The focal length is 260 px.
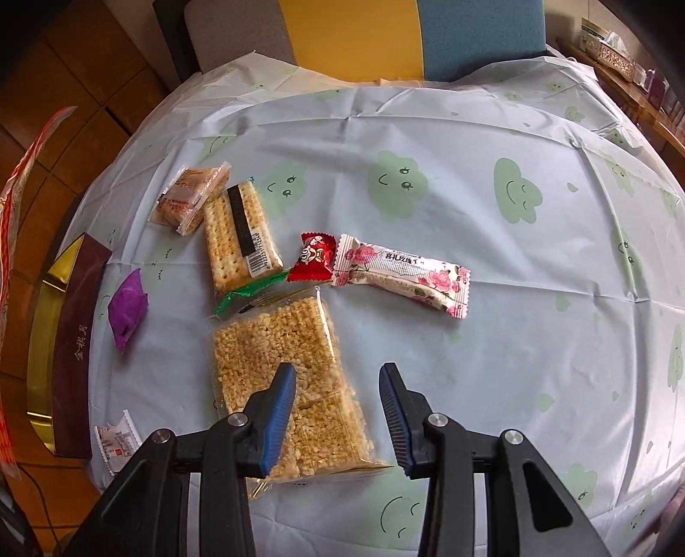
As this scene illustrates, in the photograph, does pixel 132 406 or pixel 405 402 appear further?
pixel 132 406

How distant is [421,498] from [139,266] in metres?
0.300

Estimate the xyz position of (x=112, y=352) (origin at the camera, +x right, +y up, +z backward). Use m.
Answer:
(-0.223, -0.053, -0.188)

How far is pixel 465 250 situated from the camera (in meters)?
0.152

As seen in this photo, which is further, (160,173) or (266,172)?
(160,173)

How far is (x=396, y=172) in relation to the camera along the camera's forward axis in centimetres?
18.1

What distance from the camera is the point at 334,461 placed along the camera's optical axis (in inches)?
4.24

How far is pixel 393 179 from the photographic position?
18.0cm

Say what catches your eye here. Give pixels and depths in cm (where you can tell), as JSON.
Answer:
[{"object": "tissue box", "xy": [612, 51]}, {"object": "red candy", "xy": [314, 256], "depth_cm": 15.5}, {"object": "cracker pack", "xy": [238, 236], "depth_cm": 16.9}, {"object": "cloth", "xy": [513, 321], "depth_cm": 13.0}, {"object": "rose-printed bar", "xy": [397, 274], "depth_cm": 14.2}, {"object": "purple packet", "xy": [126, 306], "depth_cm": 16.3}]

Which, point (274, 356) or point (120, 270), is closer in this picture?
point (274, 356)

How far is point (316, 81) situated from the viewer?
0.516 m

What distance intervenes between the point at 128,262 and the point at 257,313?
0.207m

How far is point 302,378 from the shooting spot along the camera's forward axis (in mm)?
128

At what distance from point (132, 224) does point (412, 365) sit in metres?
0.323

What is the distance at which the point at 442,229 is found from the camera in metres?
0.160

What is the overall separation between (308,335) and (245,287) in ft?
0.193

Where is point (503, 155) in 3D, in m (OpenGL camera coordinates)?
(0.144, 0.123, -0.168)

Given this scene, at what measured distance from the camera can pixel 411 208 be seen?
169mm
